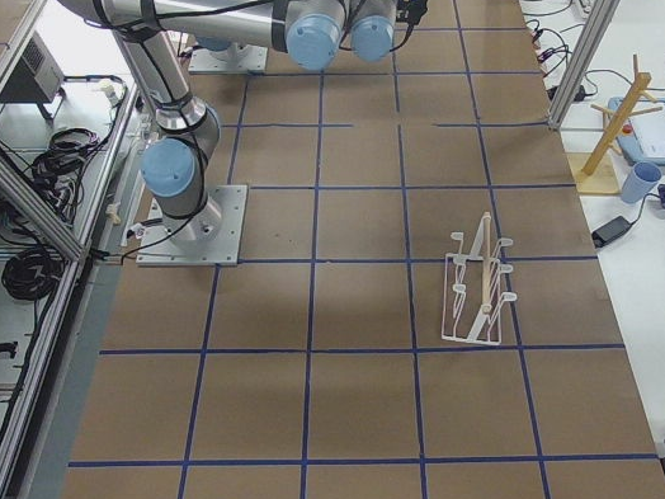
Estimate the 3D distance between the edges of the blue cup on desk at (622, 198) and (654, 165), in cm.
12.1
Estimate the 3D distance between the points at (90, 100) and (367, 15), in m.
2.224
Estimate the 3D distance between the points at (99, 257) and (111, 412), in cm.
137.5
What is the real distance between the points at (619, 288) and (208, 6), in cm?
112.9
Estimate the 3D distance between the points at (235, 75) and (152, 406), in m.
1.085
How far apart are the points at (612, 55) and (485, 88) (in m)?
0.590
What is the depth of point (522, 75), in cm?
152.8
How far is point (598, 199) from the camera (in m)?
1.368
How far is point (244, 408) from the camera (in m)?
1.001
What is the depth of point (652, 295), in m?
1.216
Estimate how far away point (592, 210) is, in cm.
135.1
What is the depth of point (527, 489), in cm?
91.6
